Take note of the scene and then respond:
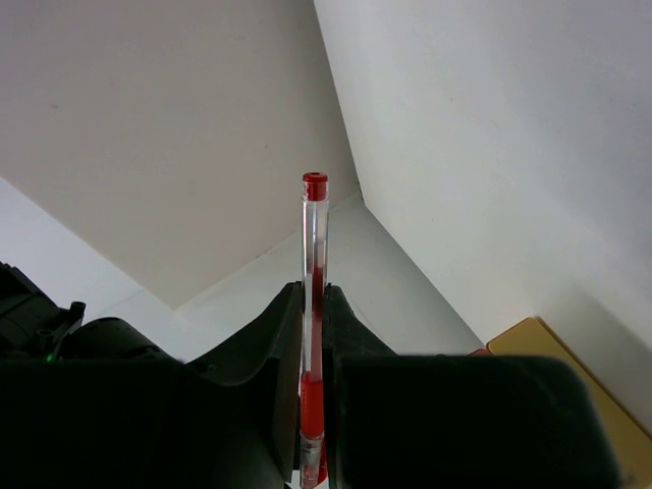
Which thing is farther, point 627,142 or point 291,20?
point 291,20

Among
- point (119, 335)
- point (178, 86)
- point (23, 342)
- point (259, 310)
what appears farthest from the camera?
point (259, 310)

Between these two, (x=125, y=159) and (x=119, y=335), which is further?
(x=125, y=159)

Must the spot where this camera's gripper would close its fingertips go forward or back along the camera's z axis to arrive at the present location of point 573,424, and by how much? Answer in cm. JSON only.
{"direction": "back", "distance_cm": 11.9}

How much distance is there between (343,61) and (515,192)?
0.36 meters

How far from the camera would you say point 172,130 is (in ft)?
2.35

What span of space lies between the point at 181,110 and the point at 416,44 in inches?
18.01

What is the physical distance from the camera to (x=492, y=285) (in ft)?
1.79

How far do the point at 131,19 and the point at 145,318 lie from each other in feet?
2.27

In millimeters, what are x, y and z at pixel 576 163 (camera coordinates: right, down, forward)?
(185, -61, 297)

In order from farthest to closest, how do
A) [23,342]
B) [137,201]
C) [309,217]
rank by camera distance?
[137,201], [23,342], [309,217]

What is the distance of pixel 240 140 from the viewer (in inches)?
31.29

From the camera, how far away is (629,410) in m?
0.40

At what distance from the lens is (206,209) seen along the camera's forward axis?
0.86 m

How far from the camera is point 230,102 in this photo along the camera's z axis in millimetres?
734

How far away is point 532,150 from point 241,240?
747 mm

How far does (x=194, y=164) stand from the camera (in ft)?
2.56

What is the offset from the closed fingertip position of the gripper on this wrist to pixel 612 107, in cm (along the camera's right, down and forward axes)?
(18.4, -10.4, 9.8)

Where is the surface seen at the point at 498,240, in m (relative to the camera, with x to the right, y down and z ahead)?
(0.198, -0.005, 0.467)

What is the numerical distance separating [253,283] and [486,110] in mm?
736

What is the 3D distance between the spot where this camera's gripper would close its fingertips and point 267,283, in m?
0.84

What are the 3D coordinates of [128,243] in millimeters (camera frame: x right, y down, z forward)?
(-414, -2, 818)

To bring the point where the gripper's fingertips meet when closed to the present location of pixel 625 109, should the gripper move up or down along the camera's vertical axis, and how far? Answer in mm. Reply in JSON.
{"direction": "up", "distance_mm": 101}

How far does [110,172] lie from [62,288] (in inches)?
17.69

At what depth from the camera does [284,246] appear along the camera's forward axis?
1.02 meters

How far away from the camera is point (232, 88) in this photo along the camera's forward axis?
0.72 metres

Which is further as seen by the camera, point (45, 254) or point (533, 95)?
point (45, 254)
